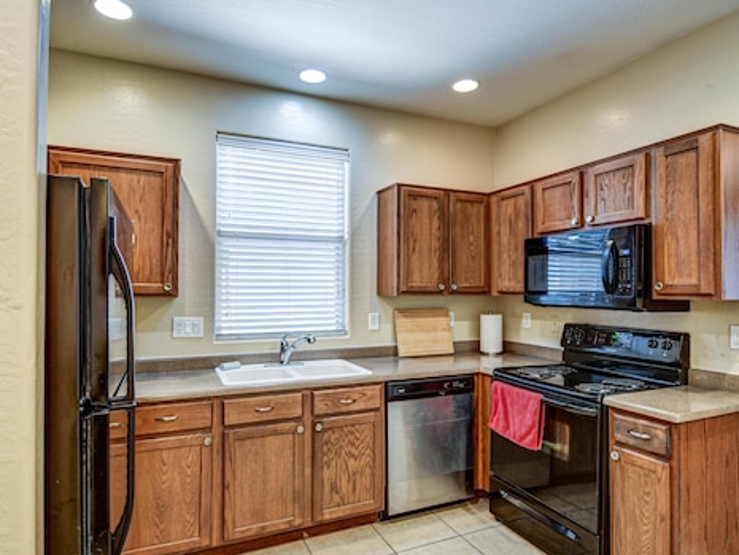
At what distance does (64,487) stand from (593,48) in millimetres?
3102

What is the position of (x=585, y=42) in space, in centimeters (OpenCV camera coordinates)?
(119, -129, 263)

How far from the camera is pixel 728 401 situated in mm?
2110

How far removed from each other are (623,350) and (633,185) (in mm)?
974

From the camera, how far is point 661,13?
2346mm

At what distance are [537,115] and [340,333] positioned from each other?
7.20ft

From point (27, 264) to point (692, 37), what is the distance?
10.3ft

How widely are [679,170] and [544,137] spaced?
1.35 m

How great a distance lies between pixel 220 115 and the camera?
10.2 feet

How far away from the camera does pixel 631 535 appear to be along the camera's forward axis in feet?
6.85

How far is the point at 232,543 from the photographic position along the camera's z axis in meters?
2.49

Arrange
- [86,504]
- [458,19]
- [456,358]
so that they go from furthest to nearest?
[456,358]
[458,19]
[86,504]

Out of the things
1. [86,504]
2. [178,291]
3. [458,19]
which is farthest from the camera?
[178,291]

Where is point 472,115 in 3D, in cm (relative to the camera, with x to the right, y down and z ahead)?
(81, -126, 373)

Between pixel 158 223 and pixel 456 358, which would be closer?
pixel 158 223

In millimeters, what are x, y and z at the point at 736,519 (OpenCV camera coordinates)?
(1648, 1085, 2079)

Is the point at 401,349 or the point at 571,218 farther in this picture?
the point at 401,349

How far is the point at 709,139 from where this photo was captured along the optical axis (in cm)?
215

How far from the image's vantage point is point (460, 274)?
3475mm

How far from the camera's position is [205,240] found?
303 cm

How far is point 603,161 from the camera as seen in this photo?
2.72 m

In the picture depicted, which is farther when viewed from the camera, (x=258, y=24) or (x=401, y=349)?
(x=401, y=349)

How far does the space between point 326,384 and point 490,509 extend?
1.34 metres
